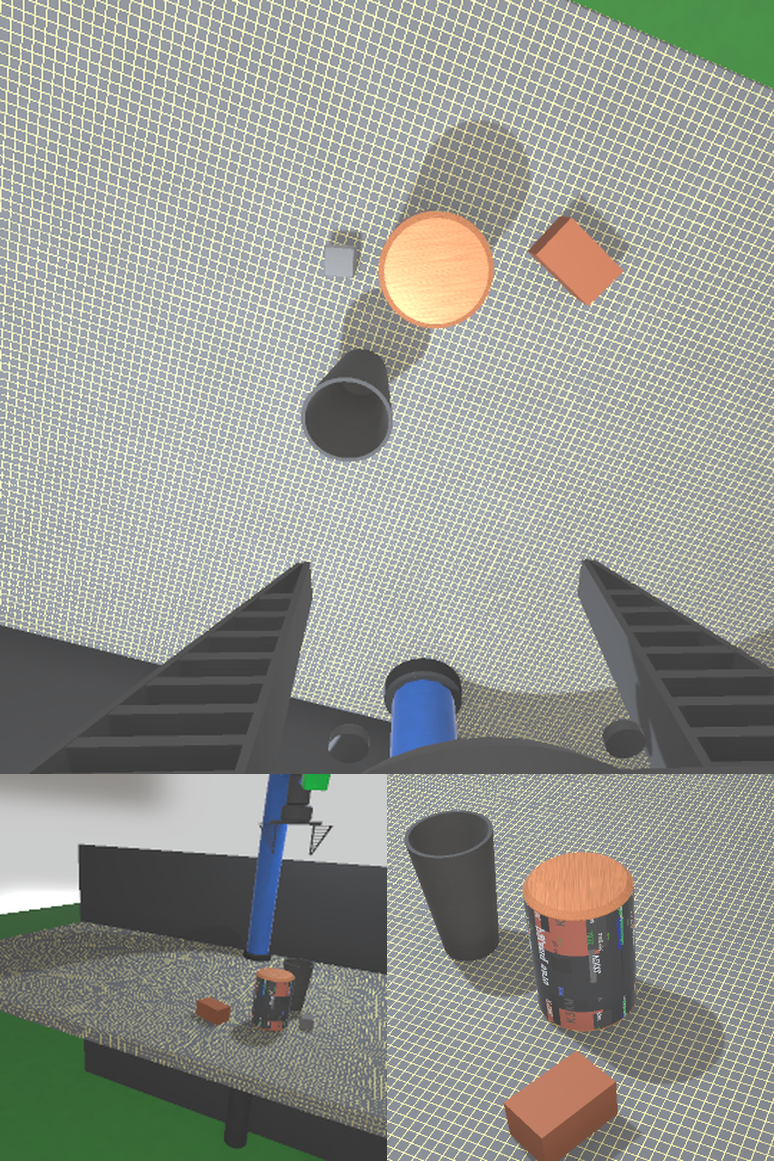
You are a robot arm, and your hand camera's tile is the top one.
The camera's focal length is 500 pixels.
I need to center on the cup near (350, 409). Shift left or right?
Left.
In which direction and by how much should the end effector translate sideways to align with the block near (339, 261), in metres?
Estimate: 0.061 m left.
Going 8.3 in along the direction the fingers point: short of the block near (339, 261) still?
Yes
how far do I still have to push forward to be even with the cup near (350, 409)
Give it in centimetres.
I'd say 30.3 cm.
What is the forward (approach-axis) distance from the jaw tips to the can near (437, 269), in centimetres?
Around 22.0 cm to go.
